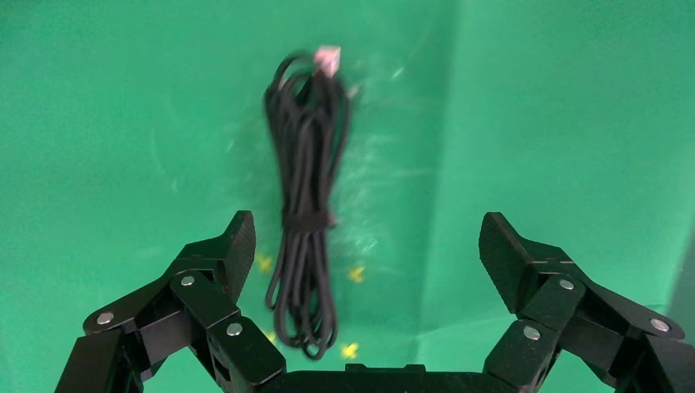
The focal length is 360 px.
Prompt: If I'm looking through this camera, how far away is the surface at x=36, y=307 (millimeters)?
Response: The surface at x=36, y=307 sits about 264 mm away.

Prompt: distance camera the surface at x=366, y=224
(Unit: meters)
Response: Roughly 0.226 m from the viewpoint.

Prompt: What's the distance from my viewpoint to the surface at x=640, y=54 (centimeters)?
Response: Close to 19.0 cm.

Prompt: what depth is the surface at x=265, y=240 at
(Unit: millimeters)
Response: Estimated at 234 mm.

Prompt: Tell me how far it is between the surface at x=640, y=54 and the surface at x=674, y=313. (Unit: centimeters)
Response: 16.1 cm or so.

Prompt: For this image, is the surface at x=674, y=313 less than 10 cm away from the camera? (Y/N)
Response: N

